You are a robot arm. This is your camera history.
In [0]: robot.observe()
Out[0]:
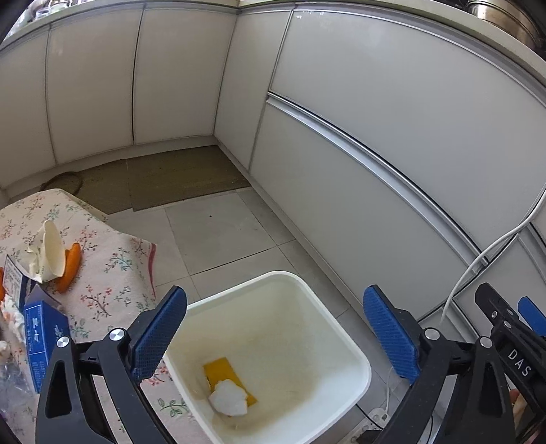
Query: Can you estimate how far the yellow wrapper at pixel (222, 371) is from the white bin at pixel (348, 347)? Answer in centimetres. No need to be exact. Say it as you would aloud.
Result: Twenty-seven centimetres.
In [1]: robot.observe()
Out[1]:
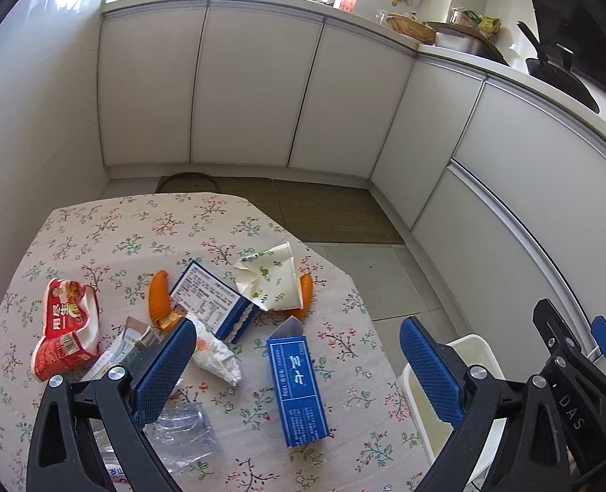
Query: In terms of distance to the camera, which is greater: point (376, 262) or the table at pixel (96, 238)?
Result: Point (376, 262).
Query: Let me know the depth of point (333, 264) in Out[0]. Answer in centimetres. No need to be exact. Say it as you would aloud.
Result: Fifty-eight centimetres.
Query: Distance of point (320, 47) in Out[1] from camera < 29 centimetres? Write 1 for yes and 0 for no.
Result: 0
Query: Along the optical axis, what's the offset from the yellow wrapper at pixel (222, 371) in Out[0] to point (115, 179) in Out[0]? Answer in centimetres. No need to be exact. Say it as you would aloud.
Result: Thirty-nine centimetres.
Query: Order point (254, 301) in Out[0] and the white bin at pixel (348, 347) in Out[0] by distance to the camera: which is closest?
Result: The white bin at pixel (348, 347) in Out[0].
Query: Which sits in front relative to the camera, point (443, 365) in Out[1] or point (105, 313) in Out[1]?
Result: Point (443, 365) in Out[1].
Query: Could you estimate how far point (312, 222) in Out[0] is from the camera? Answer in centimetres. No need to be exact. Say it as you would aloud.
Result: Sixty-one centimetres.
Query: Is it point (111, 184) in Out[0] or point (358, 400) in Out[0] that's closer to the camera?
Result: Point (358, 400) in Out[0].
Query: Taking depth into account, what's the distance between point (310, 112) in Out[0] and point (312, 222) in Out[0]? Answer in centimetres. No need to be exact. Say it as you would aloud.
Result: Thirty centimetres.
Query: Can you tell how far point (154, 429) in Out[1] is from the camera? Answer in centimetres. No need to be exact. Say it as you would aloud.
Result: Seventeen centimetres.
